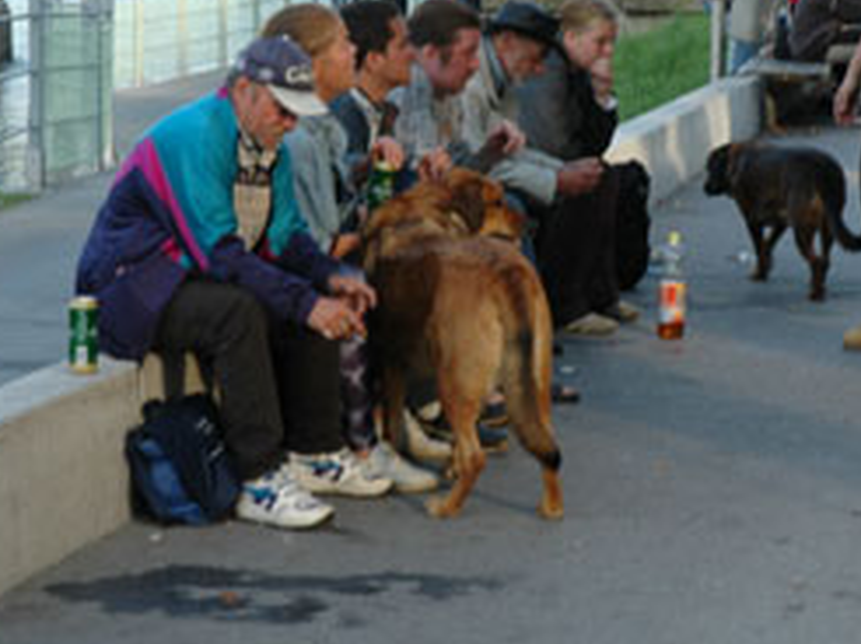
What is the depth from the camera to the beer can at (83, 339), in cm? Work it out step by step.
Edge pixels: (84, 295), (83, 373)
Actual size across the view ≈ 20.5 cm
Apparent size = √((84 - 83)² + (373 - 295)²) = 78 px
Focal length ≈ 2610 px
Depth = focal length × actual size / apparent size = 2610 × 20.5 / 78 = 686.0 cm
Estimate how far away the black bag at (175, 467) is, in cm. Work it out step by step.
Edge pixels: (182, 395), (182, 525)
Actual size across the view ≈ 34.7 cm
Apparent size = 525 - 395 = 130 px
Depth = focal length × actual size / apparent size = 2610 × 34.7 / 130 = 696.7 cm
